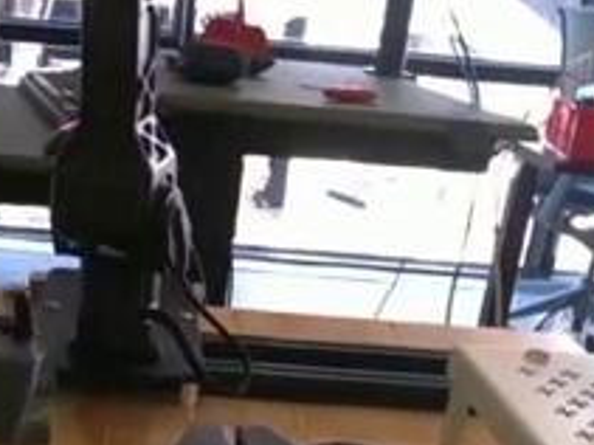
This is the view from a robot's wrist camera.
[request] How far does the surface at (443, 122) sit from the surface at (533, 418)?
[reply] around 84.6 cm
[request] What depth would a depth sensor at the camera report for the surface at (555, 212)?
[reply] around 330.1 cm
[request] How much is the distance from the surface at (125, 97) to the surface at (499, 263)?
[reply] around 229.9 cm
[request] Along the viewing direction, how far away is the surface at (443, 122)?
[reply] around 111.8 cm
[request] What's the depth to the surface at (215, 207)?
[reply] around 110.3 cm
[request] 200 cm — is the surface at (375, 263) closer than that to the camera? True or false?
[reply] false
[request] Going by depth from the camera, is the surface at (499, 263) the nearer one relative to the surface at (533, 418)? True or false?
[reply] false
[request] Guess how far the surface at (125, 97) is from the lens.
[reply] around 56.3 cm
